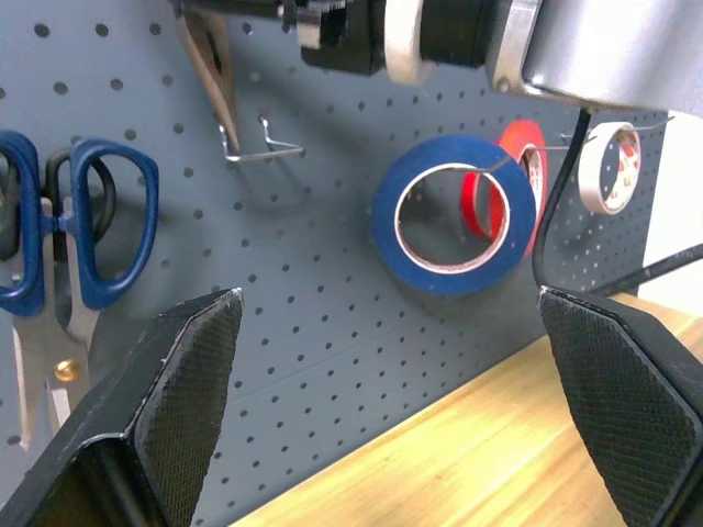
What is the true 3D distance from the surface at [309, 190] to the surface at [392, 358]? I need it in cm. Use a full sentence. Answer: The actual distance between the surface at [309, 190] and the surface at [392, 358] is close to 18.5 cm.
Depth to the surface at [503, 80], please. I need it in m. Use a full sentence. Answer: Seen from the camera, the surface at [503, 80] lies at a depth of 0.145 m.
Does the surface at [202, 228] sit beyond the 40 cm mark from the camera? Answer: no
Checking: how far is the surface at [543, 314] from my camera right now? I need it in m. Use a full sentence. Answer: The z-distance from the camera to the surface at [543, 314] is 0.107 m.
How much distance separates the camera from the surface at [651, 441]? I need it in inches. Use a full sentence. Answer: The distance between the lens and the surface at [651, 441] is 2.6 in.
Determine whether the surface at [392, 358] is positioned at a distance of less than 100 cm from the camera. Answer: yes
